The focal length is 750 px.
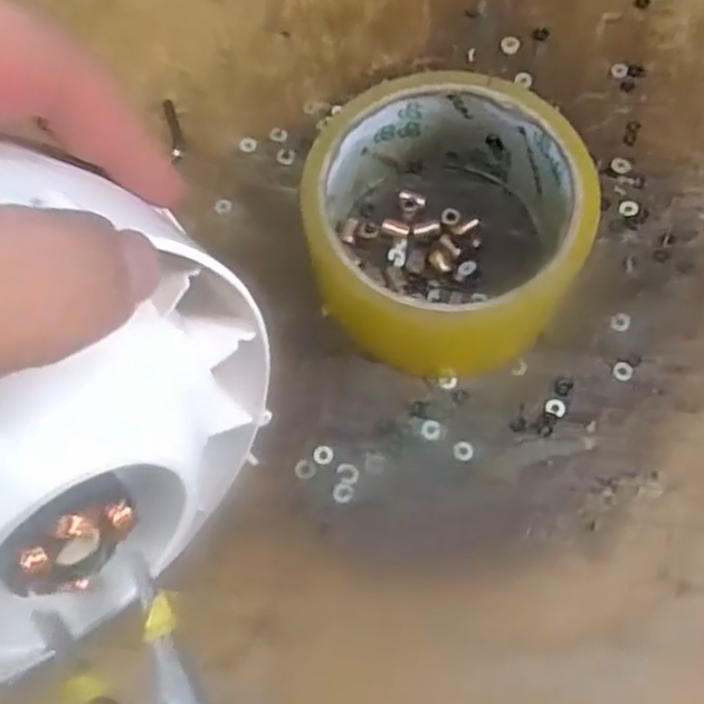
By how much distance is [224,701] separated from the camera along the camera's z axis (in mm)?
217

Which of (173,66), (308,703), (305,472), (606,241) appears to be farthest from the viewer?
(173,66)

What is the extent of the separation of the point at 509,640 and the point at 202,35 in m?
0.256

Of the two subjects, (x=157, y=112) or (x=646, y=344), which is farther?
(x=157, y=112)

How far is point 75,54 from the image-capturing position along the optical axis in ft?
0.454

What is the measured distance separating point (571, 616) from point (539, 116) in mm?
155

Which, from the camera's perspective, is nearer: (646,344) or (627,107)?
(646,344)

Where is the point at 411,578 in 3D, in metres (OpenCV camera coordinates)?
(0.018, 0.069, 0.230)

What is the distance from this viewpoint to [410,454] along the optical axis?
9.63 inches

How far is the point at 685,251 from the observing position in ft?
0.883

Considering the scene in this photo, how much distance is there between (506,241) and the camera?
0.274 metres

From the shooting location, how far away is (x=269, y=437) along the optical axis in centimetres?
24.6

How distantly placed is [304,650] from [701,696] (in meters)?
0.115

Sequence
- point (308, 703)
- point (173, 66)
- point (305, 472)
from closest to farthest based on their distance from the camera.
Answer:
point (308, 703) < point (305, 472) < point (173, 66)

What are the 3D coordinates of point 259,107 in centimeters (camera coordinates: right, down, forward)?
(-3.6, -9.6, 29.4)

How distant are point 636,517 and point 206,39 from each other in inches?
9.61

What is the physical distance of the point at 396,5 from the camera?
30.8 centimetres

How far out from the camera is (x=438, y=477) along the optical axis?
24.1 cm

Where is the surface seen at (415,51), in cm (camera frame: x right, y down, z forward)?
(2.5, -12.0, 30.1)

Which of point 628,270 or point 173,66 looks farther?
point 173,66

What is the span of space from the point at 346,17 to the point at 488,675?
251mm

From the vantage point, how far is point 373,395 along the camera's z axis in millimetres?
255

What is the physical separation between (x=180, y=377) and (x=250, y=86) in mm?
164
